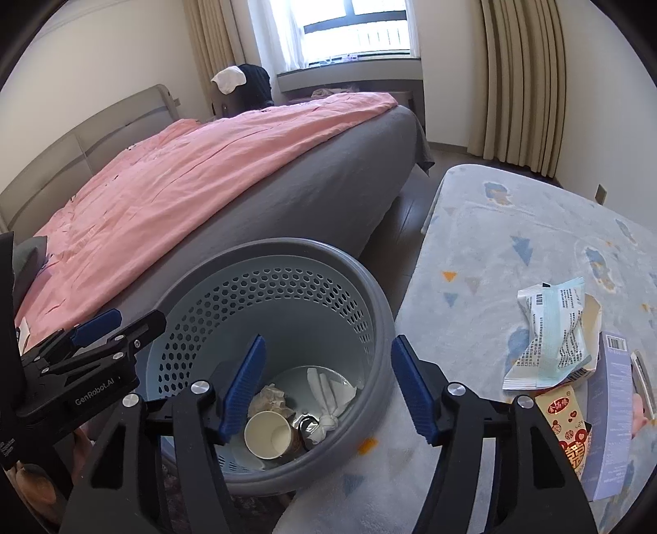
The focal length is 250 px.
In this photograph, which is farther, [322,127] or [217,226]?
[322,127]

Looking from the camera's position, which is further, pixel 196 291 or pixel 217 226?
pixel 217 226

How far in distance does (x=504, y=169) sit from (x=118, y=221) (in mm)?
1981

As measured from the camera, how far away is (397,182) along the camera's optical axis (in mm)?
800

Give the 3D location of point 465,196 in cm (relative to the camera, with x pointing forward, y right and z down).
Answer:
(33.4, 21.0, -12.1)

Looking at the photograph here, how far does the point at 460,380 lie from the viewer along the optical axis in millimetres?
159

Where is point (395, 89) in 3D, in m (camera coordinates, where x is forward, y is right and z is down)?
(1.636, 0.547, -1.546)

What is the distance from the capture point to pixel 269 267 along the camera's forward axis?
12.12 inches

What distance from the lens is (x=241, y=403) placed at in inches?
3.20

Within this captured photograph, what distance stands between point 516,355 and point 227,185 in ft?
1.410

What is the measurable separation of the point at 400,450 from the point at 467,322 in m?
0.121

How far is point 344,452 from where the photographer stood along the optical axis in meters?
0.128

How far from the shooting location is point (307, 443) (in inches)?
12.68

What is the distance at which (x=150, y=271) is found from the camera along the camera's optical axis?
276 millimetres

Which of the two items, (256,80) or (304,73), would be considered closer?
(256,80)

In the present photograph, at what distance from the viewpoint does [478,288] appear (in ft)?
0.710

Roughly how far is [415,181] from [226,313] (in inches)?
53.82

